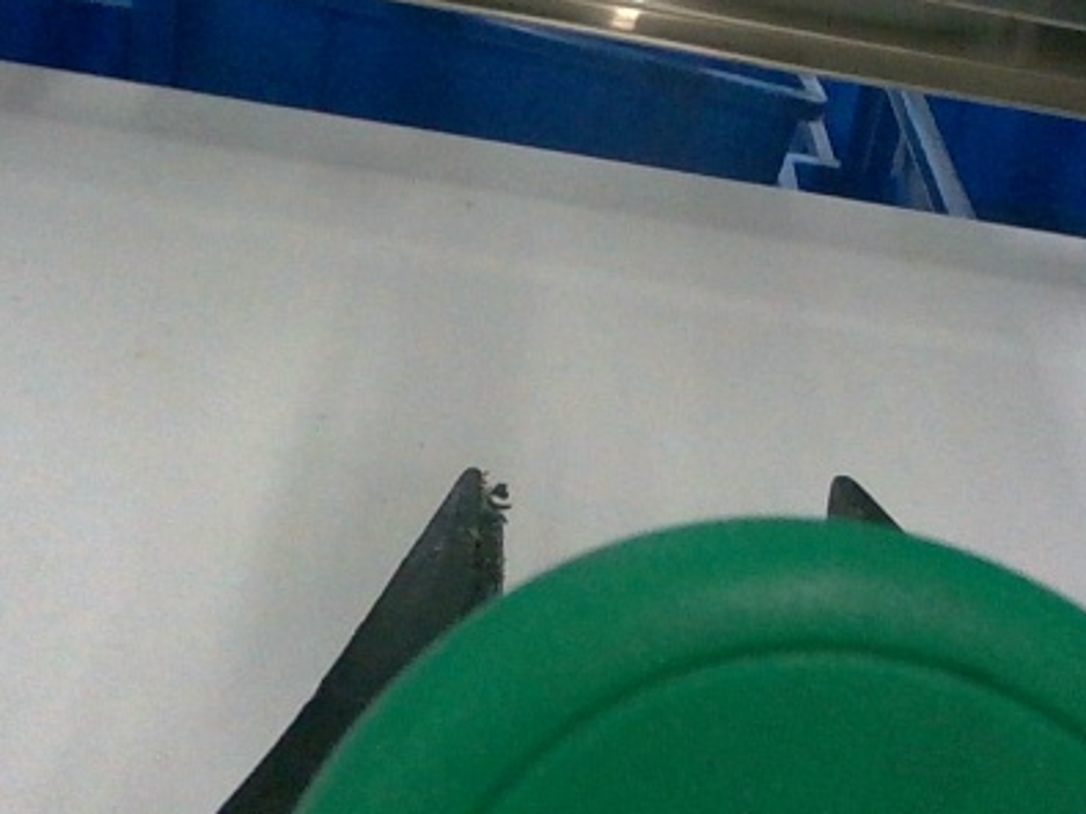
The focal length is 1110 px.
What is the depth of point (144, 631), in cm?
28.5
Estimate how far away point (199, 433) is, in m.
0.334
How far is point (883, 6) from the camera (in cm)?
38.7
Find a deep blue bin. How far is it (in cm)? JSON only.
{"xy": [276, 45], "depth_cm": 72.7}
